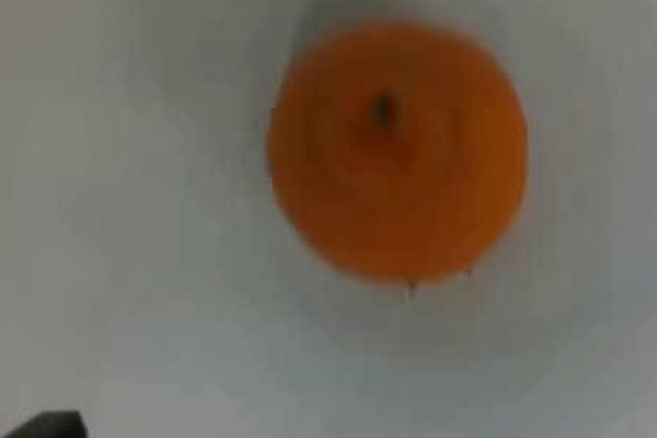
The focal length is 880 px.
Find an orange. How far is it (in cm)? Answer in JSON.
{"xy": [395, 146], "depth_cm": 23.6}
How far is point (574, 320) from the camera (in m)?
0.30
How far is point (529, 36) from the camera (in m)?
0.32
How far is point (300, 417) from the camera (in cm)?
30.1
